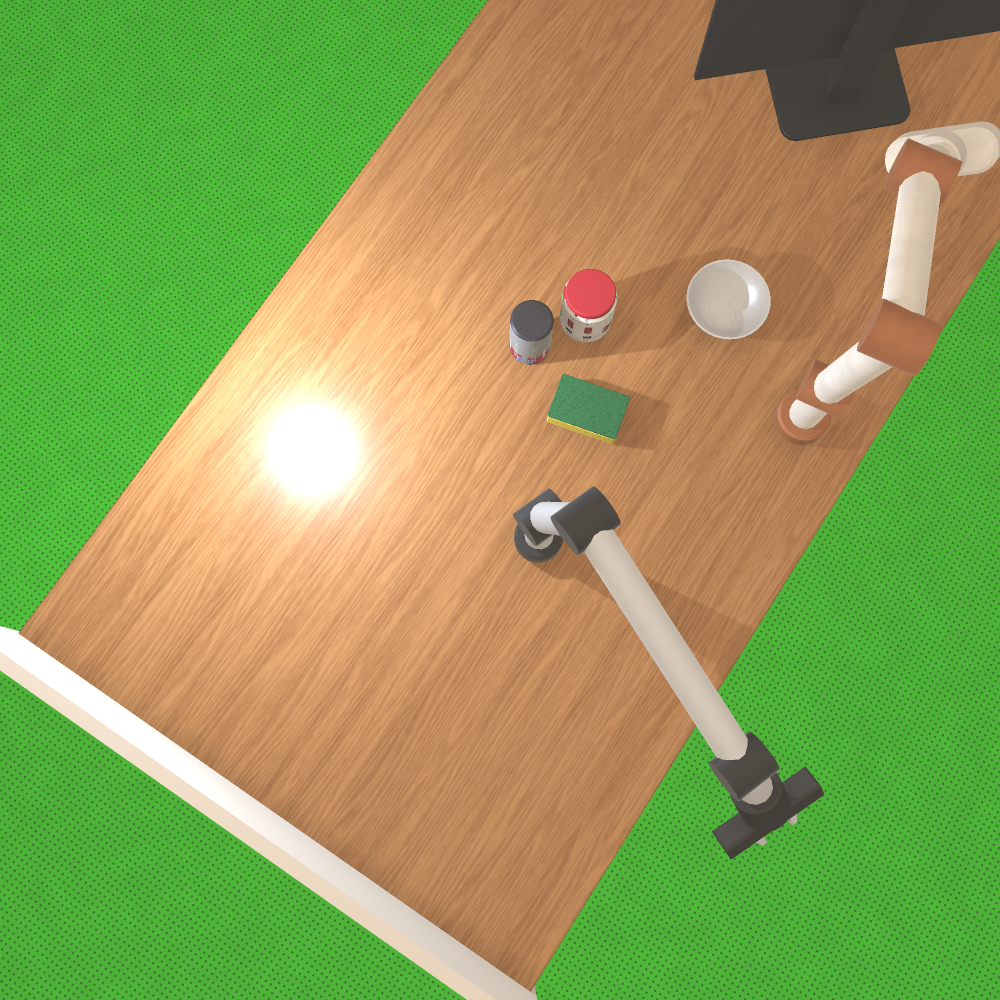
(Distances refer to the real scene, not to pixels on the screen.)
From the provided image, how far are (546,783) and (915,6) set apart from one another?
1290 mm

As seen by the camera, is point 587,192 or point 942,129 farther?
point 587,192

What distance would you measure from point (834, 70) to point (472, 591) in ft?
3.338

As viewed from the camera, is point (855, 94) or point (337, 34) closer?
point (855, 94)

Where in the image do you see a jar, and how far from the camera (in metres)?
(588, 305), 1.909 metres

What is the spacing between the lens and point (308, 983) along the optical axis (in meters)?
2.714

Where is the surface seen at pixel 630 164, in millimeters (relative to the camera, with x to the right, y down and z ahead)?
(215, -554, 2081)

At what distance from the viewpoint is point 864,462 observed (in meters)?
2.951

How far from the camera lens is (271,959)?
272.4cm

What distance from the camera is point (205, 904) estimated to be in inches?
108.13

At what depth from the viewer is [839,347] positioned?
2.019 metres

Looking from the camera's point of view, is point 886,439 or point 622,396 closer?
point 622,396

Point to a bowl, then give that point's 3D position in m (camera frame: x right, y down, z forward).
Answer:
(728,299), at (0.368, -0.323, 2.030)

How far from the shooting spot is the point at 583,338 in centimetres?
199.6

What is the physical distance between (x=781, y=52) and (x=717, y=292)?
378 mm

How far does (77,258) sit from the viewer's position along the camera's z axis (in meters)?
3.047

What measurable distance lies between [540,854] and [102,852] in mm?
1326

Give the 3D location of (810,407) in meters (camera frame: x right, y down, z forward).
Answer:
(0.458, -0.136, 1.860)

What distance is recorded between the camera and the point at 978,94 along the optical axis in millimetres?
2109
